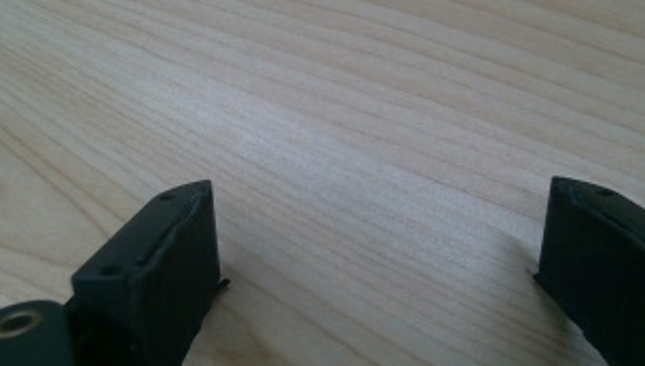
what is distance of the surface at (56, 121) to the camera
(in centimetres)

12.9 cm

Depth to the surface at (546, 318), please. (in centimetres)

10.0 cm

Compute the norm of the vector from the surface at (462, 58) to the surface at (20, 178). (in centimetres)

12.6 cm

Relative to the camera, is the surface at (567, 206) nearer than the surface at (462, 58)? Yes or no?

yes

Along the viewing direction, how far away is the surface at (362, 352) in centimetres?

9.8 cm

